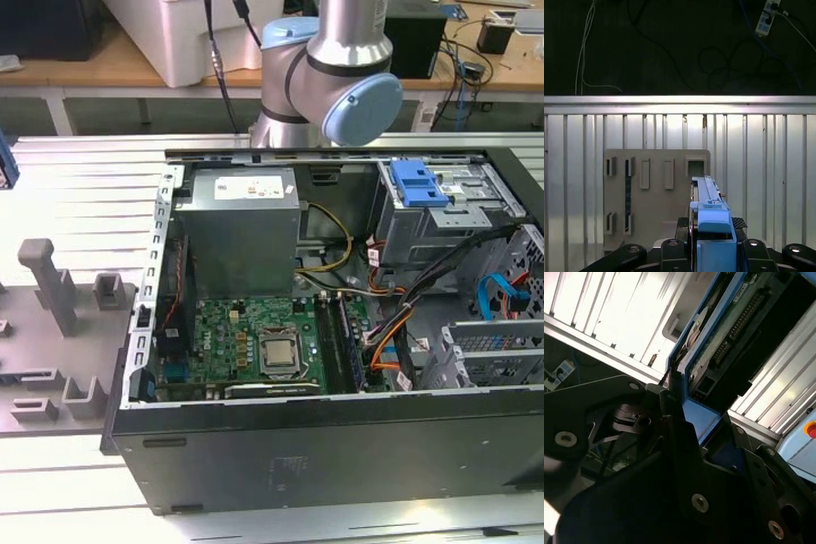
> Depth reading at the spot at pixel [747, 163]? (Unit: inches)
17.7
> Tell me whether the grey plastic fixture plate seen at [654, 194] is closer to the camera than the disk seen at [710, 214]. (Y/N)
N.
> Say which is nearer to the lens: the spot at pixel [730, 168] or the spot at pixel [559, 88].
spot at pixel [730, 168]
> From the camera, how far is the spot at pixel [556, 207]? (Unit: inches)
18.6
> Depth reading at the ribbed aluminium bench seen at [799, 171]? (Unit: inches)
17.4
